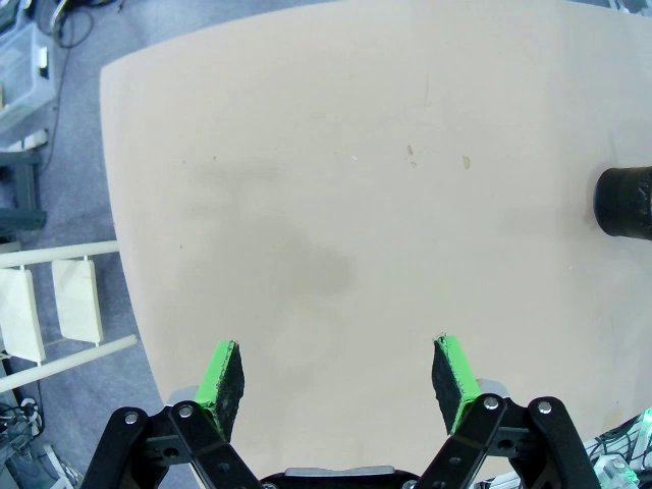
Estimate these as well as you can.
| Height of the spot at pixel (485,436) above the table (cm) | 27.3 |
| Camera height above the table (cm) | 35.1 |
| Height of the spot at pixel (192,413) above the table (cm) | 26.1 |
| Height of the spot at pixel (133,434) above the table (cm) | 27.0 |
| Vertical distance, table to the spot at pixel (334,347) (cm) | 0.0 |
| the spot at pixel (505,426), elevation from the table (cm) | 26.6 |
